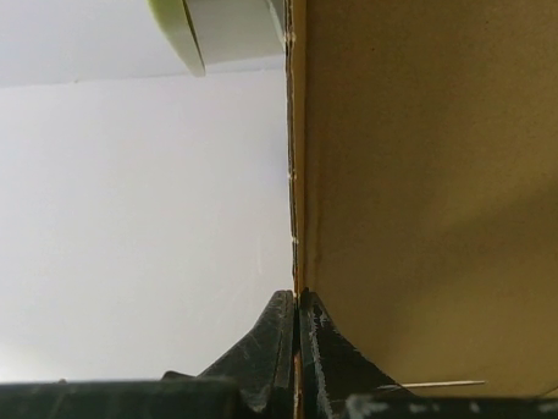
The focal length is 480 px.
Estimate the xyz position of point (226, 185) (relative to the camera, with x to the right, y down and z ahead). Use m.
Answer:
(-0.087, -0.040, 0.817)

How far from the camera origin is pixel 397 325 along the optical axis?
0.18 metres

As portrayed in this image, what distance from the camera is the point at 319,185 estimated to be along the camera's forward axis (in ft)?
0.44

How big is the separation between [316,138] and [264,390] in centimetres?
7.1

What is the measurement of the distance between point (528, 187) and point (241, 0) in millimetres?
105

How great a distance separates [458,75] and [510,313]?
4.09 inches

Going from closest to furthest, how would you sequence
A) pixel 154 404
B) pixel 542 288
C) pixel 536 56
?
pixel 154 404 → pixel 536 56 → pixel 542 288

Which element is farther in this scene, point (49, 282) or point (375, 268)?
point (49, 282)

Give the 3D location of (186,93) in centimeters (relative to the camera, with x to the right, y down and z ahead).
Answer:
(-16.1, -20.1, 86.3)

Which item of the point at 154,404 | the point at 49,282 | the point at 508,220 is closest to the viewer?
the point at 154,404

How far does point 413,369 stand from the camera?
202 millimetres

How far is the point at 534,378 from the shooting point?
0.21m

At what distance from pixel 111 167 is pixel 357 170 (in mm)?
744

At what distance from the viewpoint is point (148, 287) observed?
0.76 metres

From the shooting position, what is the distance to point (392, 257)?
0.15m

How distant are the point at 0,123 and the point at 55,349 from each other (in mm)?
385

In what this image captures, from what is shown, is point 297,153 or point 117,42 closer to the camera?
point 297,153

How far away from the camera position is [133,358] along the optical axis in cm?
72.2

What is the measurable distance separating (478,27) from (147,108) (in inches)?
31.50

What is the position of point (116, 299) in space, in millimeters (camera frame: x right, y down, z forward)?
(-251, 140, 747)

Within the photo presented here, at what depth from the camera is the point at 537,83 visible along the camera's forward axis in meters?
0.12

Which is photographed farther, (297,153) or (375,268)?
(375,268)

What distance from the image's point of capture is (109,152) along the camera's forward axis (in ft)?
2.69
